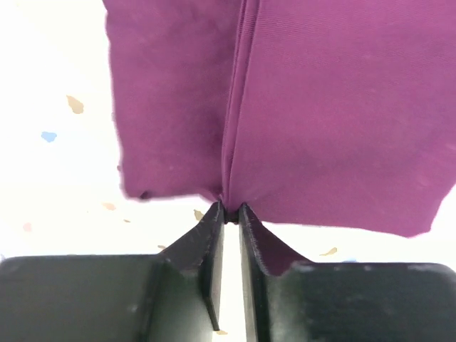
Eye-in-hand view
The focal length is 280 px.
Ignoring left-right and up-down, how far ahead of the fingers along the gripper's axis is the purple cloth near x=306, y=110?
Answer: about 69 mm
does the gripper need to shift right to line up with the purple cloth
Answer: yes
